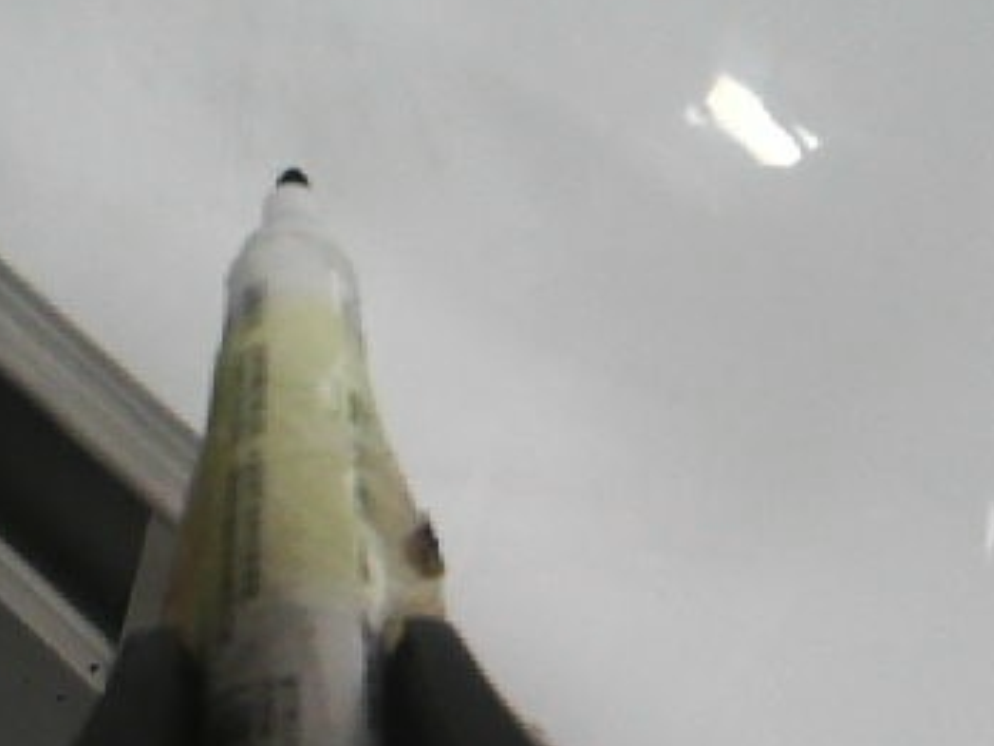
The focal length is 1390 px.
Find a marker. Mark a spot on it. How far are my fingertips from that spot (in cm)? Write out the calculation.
Where the fingertips would meet: pixel (304, 736), depth ~ 11.7 cm
Marker: pixel (306, 550), depth ~ 11.6 cm
Ahead = object depth - fingertip depth = 11.6 - 11.7 = -0.1 cm
Right of the fingertips ~ 0.0 cm
Down from the fingertips ~ -1.6 cm
Straight-line distance = sqrt(ahead**2 + right**2 + down**2) = sqrt((-0.1)**2 + 0.0**2 + (-1.6)**2) = 1.6 cm
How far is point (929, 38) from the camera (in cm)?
22.1
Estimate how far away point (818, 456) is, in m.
0.24
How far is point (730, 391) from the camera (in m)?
0.25
